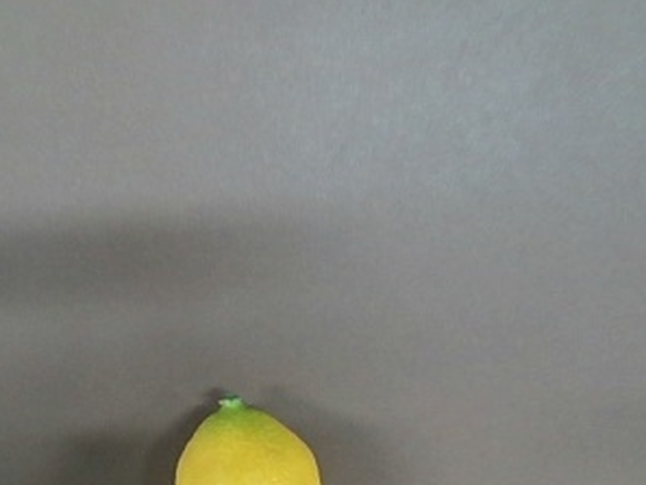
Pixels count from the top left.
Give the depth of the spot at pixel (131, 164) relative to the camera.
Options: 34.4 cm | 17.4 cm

34.4 cm

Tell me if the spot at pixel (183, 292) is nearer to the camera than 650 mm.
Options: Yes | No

Yes

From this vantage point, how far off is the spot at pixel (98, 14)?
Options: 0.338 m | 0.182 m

0.338 m

